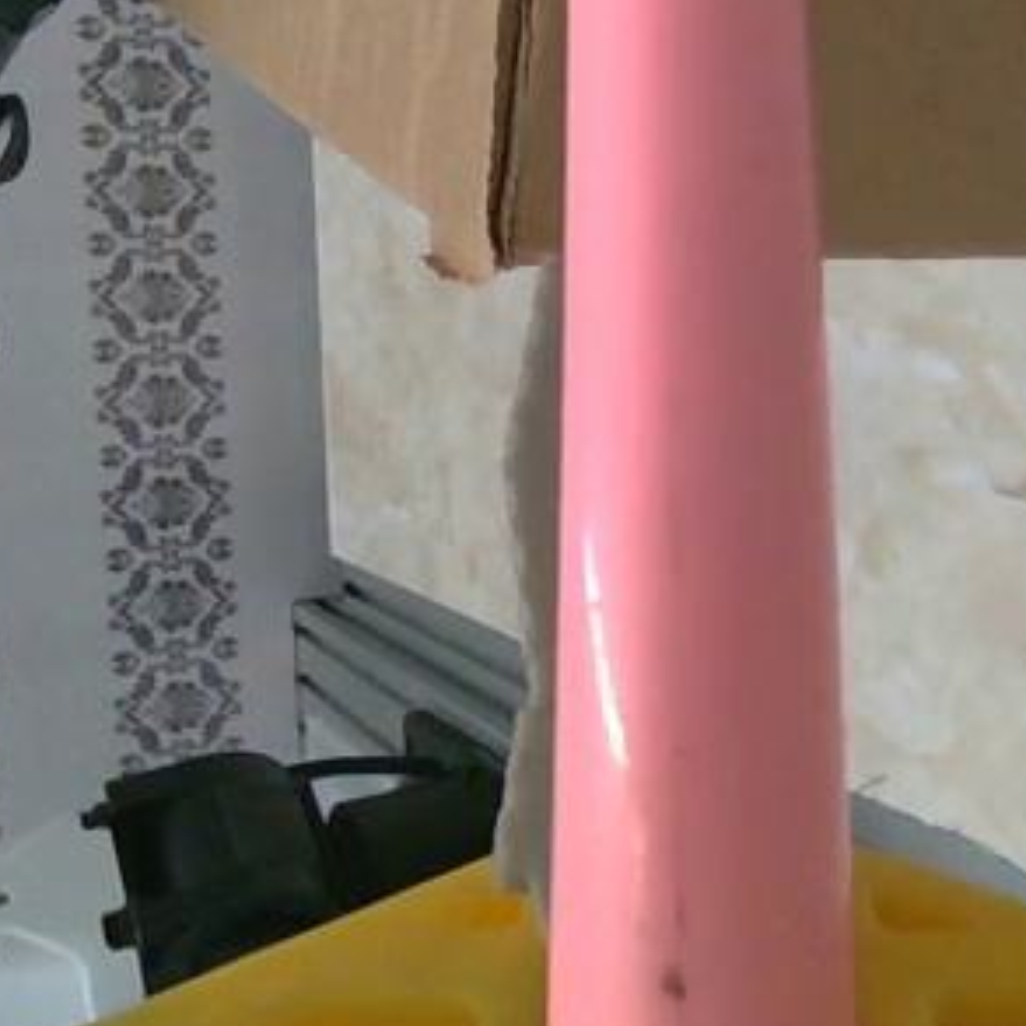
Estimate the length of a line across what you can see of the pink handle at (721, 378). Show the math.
Physical span ≈ 1.2 cm
Edge pixels: (565, 378), (824, 378)
Apparent span = 824 − 565 = 259 px
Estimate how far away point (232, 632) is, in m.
0.812
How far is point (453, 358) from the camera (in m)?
0.582
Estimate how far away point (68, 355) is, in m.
0.762
